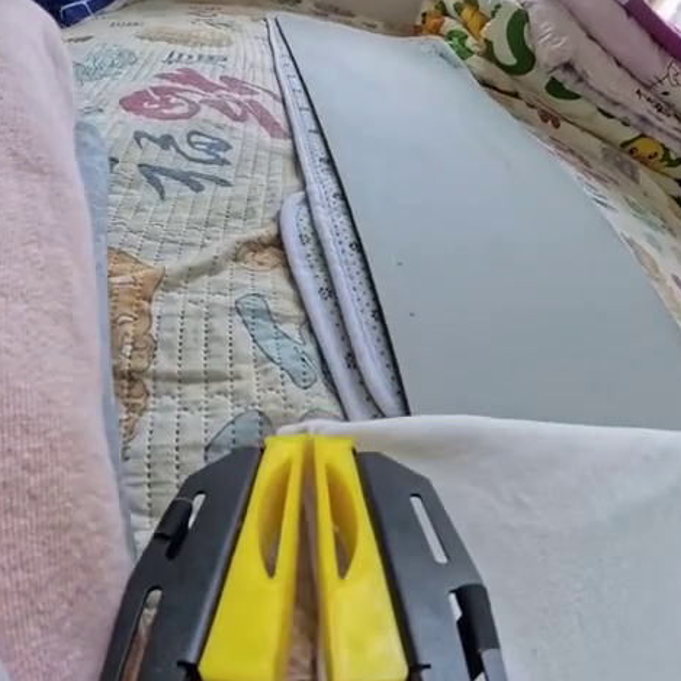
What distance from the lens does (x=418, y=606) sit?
0.064 meters

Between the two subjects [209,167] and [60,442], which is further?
[209,167]

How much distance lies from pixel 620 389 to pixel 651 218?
78.7 cm

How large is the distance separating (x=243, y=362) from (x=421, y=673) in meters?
0.197

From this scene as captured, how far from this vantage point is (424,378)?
23.4 centimetres

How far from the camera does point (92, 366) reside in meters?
0.096

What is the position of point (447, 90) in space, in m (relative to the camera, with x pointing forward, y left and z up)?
(0.742, -0.216, 0.506)

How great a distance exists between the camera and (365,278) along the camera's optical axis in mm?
283

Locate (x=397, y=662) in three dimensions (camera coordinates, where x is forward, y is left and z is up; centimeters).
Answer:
(5.4, -1.1, -5.3)

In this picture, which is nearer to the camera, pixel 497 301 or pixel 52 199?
pixel 52 199

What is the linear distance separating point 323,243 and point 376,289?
0.204 feet

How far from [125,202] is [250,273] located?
124 mm

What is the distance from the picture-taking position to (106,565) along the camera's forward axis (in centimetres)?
7.2

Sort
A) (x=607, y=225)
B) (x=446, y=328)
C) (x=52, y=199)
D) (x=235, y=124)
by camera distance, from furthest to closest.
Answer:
(x=607, y=225) → (x=235, y=124) → (x=446, y=328) → (x=52, y=199)

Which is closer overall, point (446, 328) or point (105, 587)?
point (105, 587)

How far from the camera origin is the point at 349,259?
0.960 ft

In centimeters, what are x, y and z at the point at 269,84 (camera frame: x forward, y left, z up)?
(51.2, 8.9, 35.7)

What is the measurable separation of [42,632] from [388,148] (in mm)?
474

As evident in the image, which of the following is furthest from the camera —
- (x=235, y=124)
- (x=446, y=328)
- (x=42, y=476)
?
(x=235, y=124)

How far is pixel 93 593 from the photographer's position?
0.064 m

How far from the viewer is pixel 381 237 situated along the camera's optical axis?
0.310 meters

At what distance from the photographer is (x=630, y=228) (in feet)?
2.149

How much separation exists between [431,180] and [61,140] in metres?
0.359
